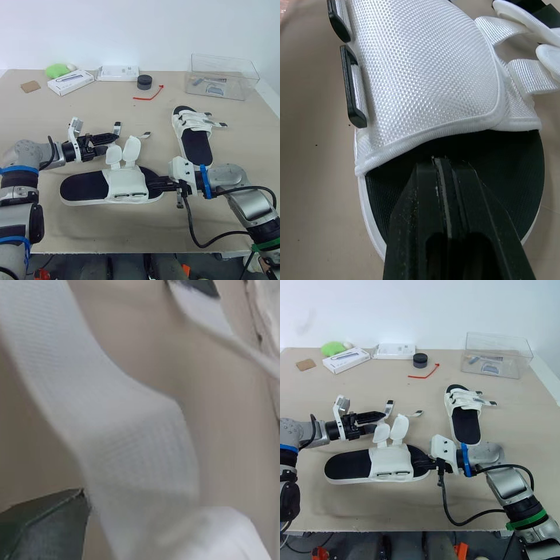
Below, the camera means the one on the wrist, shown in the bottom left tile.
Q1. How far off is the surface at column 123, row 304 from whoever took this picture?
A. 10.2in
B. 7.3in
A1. B. 7.3in

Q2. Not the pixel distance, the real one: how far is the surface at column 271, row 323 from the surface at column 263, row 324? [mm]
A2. 5mm.

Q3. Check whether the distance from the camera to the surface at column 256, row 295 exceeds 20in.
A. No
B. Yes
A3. A. No

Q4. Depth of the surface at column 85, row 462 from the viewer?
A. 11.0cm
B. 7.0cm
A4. A. 11.0cm

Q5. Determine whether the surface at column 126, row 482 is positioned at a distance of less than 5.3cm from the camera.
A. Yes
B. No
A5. B. No

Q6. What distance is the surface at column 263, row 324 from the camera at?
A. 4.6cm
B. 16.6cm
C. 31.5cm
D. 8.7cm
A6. C. 31.5cm

